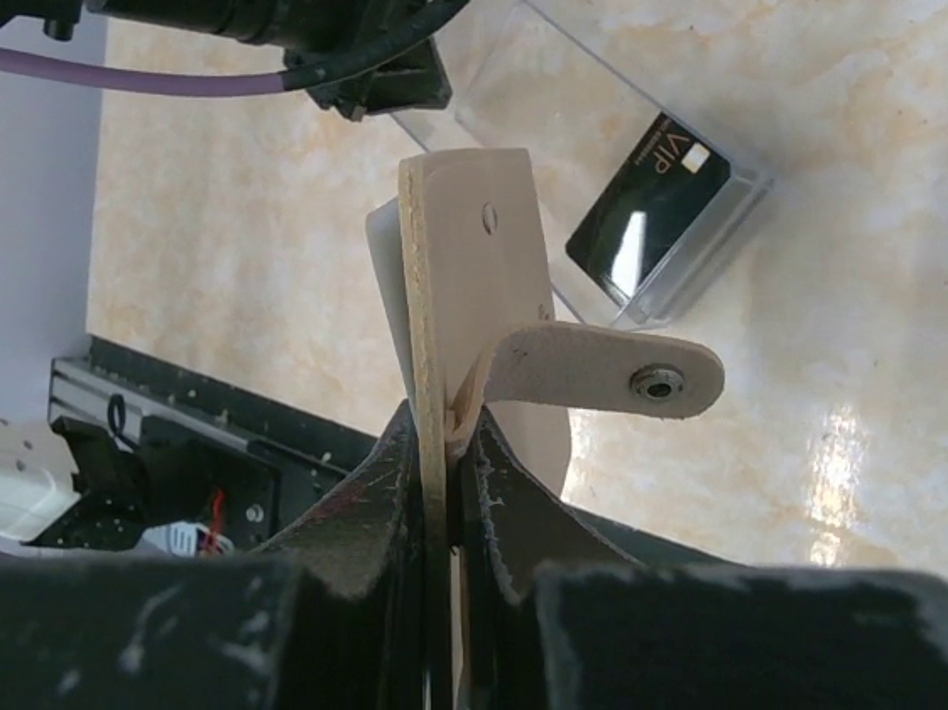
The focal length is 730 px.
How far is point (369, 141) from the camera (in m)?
0.506
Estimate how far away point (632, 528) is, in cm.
38.6
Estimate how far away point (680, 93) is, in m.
0.370
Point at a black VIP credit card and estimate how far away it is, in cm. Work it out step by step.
Position in the image: (675, 173)
Opposite edges: (593, 279), (699, 140)
Size in pixels = √((699 - 593)² + (279 - 140)²) = 175 px
Real size ≈ 8.4 cm
Distance from the camera = focal length · real size / size in pixels = 730 · 8.4 / 175 = 35.0 cm
